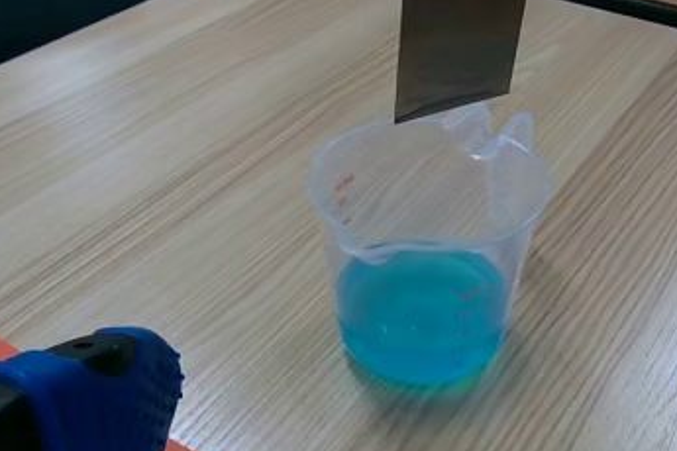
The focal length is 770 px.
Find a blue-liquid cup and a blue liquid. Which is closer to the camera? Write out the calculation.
Blue-liquid cup: pixel (428, 204), depth ~ 35.8 cm
Blue liquid: pixel (424, 312), depth ~ 30.6 cm
Compare the depths: 30.6 < 35.8
Answer: blue liquid
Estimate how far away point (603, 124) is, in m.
0.51
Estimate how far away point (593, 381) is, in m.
0.34
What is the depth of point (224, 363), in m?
0.35
